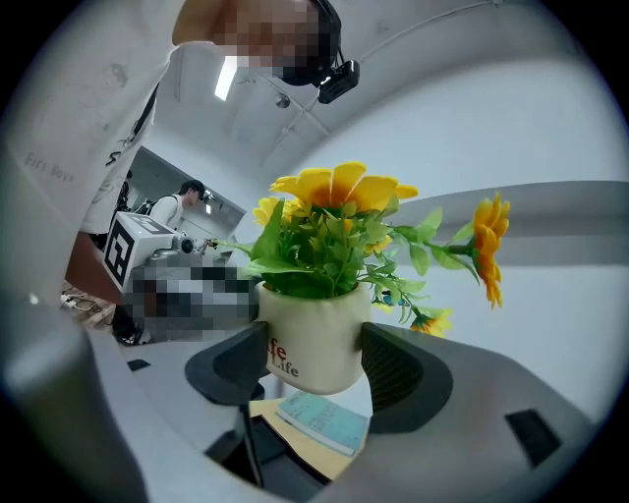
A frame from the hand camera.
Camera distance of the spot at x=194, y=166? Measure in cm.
Looks like 202.8 cm.
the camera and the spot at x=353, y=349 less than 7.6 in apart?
yes
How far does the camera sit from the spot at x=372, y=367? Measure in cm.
Looks like 7.1 cm.
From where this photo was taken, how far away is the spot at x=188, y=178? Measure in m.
About 2.048 m.
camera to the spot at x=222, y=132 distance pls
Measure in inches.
That's 90.2 in.
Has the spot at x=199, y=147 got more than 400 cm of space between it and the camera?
no
